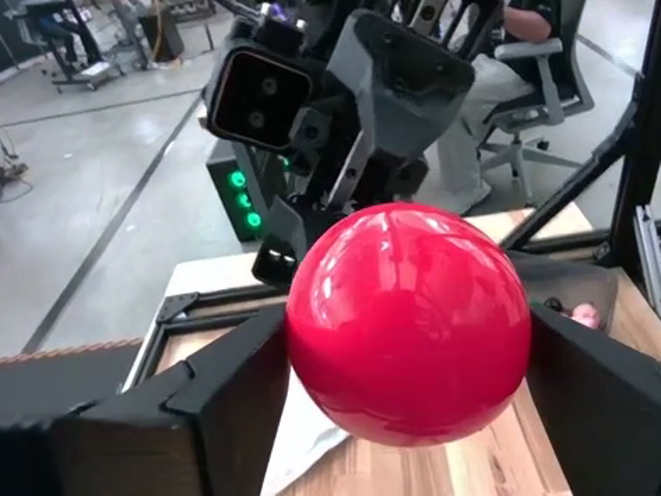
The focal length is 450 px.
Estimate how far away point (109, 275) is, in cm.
254.2
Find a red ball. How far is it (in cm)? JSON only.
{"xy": [408, 319], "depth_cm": 8.9}
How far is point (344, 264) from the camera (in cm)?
9.6
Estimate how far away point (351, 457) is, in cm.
53.0
